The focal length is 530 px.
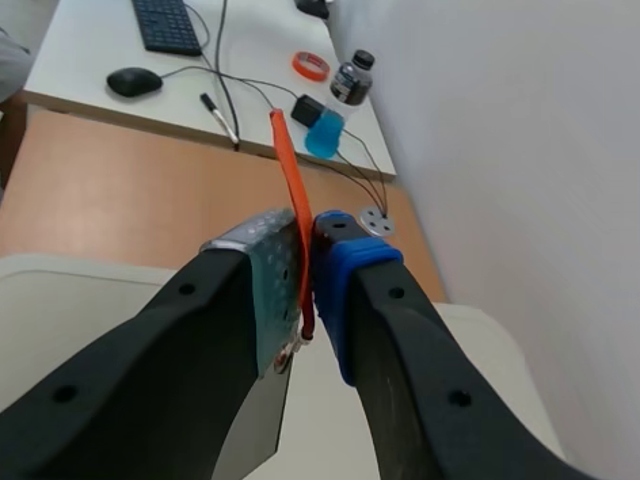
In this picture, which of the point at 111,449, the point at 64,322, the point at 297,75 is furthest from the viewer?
the point at 297,75

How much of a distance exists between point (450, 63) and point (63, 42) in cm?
72.0

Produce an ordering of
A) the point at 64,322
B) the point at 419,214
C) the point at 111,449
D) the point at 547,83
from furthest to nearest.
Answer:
the point at 419,214
the point at 547,83
the point at 64,322
the point at 111,449

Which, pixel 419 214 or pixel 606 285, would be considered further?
pixel 419 214

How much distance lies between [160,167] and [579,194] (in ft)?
2.09

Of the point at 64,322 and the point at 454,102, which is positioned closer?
the point at 64,322

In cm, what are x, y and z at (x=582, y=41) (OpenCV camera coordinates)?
(37.5, -28.4, 71.9)

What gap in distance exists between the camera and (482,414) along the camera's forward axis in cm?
6.3

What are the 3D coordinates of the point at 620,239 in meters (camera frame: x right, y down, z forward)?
(0.374, -0.001, 0.633)

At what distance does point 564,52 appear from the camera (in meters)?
0.75

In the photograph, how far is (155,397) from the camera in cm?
7.6

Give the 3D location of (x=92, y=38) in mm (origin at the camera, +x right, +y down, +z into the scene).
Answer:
(-429, -382, 1015)

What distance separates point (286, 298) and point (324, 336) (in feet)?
1.27

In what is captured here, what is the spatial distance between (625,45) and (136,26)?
2.991ft

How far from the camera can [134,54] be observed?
1.03 meters

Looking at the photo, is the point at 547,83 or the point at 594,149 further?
the point at 547,83

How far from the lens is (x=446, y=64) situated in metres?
1.03

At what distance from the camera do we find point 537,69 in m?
0.80

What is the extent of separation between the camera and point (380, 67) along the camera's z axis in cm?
128.7

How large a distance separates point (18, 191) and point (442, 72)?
2.508 feet

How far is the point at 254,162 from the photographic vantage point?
0.97m

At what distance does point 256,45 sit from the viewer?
123.1cm

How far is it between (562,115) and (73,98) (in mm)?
771
